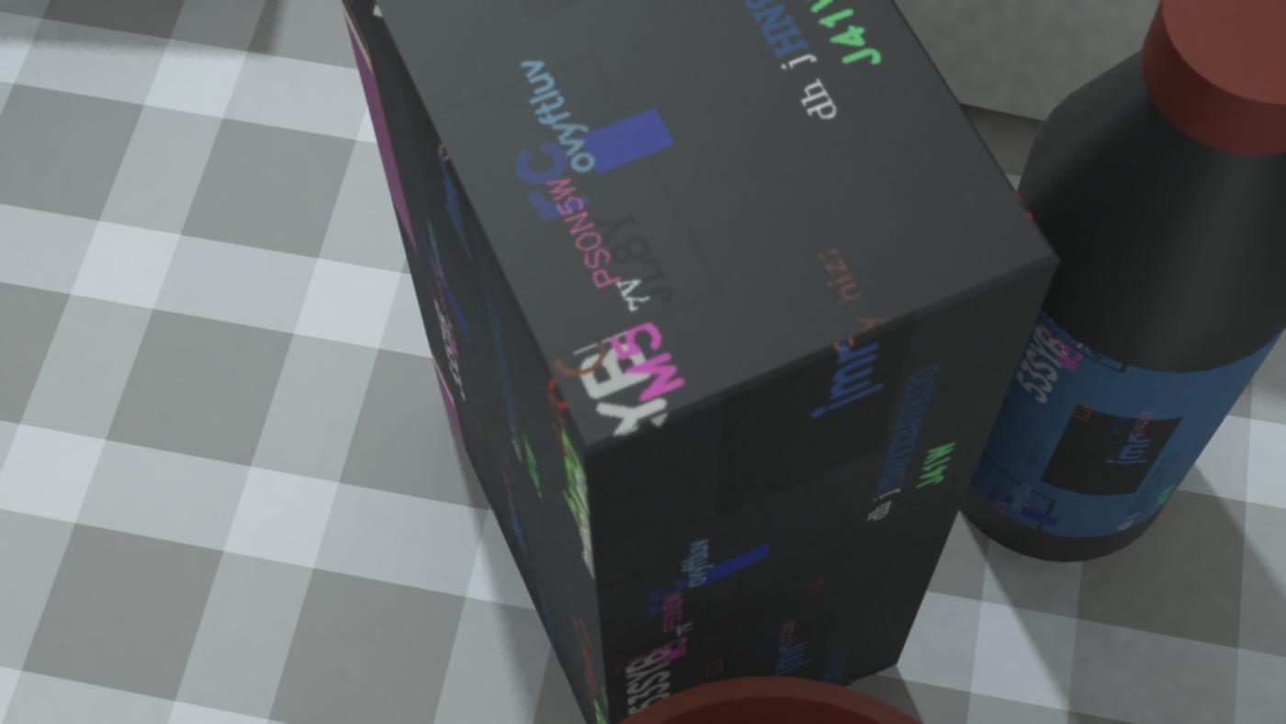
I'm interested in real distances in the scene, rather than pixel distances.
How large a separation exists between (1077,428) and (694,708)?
10.5 cm

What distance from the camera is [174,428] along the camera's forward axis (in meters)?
0.395

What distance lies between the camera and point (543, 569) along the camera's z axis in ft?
1.046

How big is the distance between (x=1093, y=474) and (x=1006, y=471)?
21mm

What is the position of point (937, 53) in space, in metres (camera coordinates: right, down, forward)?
(0.068, -0.071, 0.411)

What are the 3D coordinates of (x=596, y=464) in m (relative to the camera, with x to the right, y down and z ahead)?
(-0.005, 0.012, 0.211)

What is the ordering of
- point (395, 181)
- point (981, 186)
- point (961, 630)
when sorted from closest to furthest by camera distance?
point (981, 186) < point (395, 181) < point (961, 630)

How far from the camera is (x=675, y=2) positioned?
0.235 m

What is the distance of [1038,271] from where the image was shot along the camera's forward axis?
0.218 m

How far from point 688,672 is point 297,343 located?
0.143m

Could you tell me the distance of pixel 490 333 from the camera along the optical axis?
0.251 m

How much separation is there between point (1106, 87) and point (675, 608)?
106 millimetres

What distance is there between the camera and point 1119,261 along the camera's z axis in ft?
0.920

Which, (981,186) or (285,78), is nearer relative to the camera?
(981,186)

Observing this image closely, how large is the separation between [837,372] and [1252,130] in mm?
79

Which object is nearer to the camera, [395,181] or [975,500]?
[395,181]

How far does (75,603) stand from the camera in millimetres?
377

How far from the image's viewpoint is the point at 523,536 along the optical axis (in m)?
0.333

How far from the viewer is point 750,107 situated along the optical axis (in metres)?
0.228

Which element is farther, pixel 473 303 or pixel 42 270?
pixel 42 270

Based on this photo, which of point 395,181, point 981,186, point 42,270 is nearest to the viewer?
point 981,186

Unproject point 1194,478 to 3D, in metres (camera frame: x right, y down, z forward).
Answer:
(0.120, 0.025, 0.388)

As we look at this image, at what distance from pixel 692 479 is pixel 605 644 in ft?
0.176
